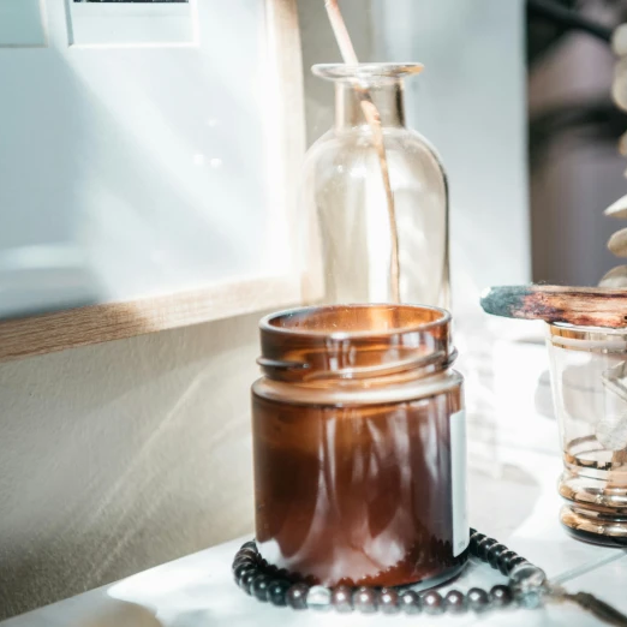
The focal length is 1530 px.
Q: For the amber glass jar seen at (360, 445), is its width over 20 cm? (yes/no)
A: no
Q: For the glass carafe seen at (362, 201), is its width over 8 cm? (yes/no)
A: no
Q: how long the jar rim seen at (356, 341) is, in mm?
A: 68 mm
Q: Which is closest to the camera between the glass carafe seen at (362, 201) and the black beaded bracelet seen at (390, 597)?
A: the black beaded bracelet
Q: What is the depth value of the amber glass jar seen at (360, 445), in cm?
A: 54.9 cm
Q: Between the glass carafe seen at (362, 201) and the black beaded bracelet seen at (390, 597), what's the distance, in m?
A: 0.184 m
